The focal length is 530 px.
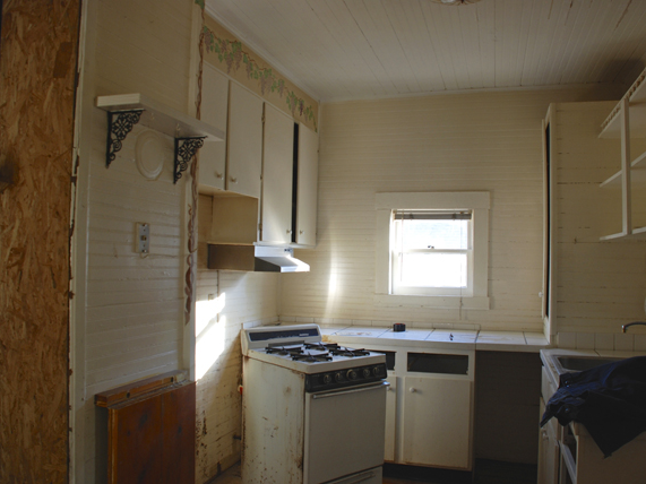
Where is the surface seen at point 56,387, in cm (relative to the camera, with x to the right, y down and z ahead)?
(-92, 50, 185)

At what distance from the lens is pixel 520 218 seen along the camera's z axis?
13.9ft

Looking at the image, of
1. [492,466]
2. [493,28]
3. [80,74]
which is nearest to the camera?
[80,74]

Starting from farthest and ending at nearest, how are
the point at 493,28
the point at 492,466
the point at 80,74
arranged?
the point at 492,466
the point at 493,28
the point at 80,74

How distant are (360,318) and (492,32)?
2430 mm

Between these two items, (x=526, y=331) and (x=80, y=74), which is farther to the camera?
(x=526, y=331)

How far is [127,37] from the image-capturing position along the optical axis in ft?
6.78

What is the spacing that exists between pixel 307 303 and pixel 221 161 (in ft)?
6.20

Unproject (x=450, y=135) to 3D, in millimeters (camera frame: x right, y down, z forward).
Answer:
(1064, -889, 4400)

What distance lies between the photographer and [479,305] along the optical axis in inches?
168

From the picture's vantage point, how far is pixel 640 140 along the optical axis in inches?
130

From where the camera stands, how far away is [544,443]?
3.07 m

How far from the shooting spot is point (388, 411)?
3791mm

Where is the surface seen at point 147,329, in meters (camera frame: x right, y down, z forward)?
(-0.72, 0.36, 2.19)

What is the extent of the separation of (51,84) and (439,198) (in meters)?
3.15

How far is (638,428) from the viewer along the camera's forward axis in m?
1.84

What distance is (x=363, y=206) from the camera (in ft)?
15.0

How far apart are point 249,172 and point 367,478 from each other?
203 cm

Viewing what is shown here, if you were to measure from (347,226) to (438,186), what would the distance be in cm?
84

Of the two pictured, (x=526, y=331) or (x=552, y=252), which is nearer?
(x=552, y=252)

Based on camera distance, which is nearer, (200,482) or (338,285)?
(200,482)

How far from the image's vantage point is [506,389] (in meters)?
4.16

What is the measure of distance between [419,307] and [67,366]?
3.07 m
